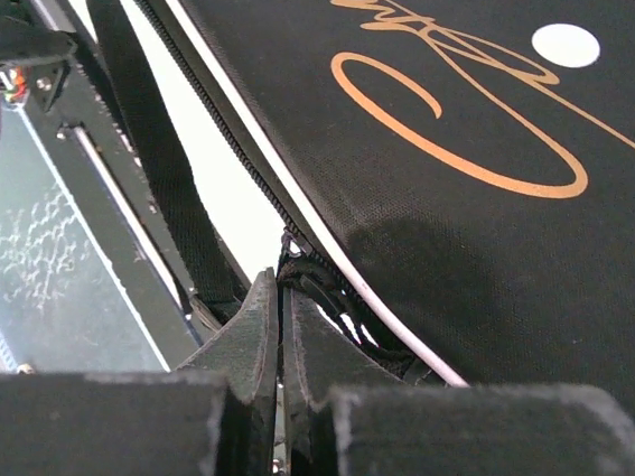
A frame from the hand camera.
**Question:** I'm checking: the spot at pixel (x=442, y=468) further than 0.071 m from the camera?
**Answer:** nope

**Question:** I'm checking: the spot at pixel (x=58, y=470) further than 0.066 m from the camera?
**Answer:** nope

**Question:** I'm checking: the spot at pixel (x=64, y=467) further than 0.07 m from the camera?
**Answer:** nope

**Question:** I'm checking: the spot at pixel (x=119, y=273) further than 1.1 m from the camera?
**Answer:** nope

**Question:** I'm checking: the spot at pixel (x=208, y=335) further than 0.3 m from the camera?
**Answer:** yep

